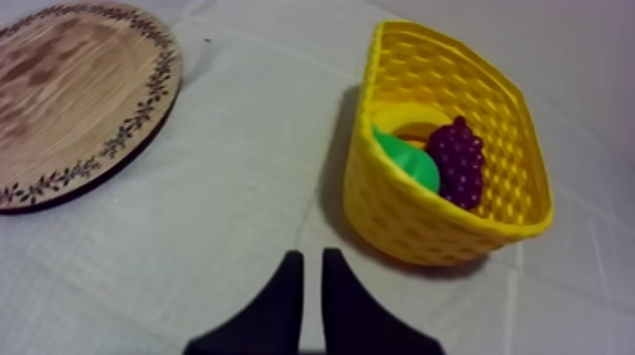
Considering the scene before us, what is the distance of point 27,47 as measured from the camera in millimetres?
304

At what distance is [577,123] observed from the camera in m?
0.59

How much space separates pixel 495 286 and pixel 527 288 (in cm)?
4.8

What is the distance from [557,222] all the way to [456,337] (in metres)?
0.24

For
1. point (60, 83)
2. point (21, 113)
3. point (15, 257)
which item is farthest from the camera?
point (60, 83)

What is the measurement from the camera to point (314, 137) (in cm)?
35.6

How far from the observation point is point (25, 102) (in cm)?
27.1

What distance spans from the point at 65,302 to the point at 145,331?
65 millimetres

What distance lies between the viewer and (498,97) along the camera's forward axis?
364 millimetres

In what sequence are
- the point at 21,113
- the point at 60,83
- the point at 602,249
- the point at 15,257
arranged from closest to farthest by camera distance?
the point at 15,257 → the point at 21,113 → the point at 60,83 → the point at 602,249

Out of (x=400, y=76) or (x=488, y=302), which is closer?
(x=488, y=302)

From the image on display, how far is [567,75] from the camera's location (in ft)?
1.82

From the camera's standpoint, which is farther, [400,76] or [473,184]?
[400,76]

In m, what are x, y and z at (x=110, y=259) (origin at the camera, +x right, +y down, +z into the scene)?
(-0.160, 0.059, 0.232)

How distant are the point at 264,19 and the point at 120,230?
32.3 centimetres

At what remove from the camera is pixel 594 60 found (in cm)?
51.8

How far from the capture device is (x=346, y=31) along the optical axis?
479mm

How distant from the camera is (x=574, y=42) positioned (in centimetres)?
51.0

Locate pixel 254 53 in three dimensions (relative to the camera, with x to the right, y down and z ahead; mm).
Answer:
(-84, -144, 398)

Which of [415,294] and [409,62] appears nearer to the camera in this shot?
[415,294]

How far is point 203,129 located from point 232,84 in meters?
0.07

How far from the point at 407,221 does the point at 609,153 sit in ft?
2.02

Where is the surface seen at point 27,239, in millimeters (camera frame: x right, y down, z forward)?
(-233, 47, 213)
